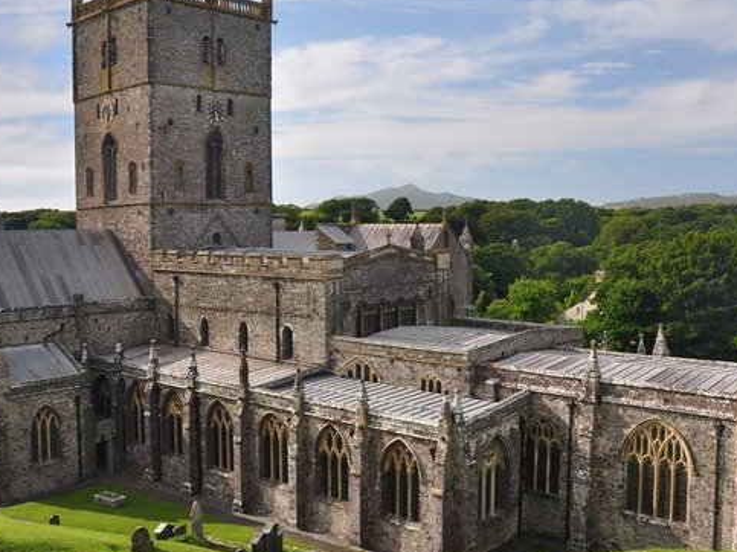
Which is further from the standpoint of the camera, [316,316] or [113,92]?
[113,92]

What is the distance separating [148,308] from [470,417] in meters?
19.8

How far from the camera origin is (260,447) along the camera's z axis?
1171 inches

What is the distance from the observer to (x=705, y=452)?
24471 millimetres

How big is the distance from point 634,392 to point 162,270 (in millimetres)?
23241

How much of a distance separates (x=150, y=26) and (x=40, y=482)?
2223cm

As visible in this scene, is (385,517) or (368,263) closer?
(385,517)

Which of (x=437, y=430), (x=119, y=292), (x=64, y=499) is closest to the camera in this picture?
(x=437, y=430)

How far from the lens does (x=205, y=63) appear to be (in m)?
39.1

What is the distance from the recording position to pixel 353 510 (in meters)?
26.6

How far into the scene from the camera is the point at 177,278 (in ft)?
122

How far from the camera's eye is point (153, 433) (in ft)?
108

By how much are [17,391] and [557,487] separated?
2196 centimetres

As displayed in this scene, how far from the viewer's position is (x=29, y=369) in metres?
32.2

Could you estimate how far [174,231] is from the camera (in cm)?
3858

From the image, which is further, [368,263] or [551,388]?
[368,263]

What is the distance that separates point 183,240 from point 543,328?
1886 cm

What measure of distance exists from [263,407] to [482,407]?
864cm

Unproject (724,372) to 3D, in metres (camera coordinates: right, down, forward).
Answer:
(12.54, 3.41, 26.99)

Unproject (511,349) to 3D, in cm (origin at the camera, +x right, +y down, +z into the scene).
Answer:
(590, 304, 3116)

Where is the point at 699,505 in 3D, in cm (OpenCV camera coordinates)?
(1062, 736, 2469)

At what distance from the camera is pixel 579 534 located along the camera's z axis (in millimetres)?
26586

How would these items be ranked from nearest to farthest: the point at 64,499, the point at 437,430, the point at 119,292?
the point at 437,430, the point at 64,499, the point at 119,292
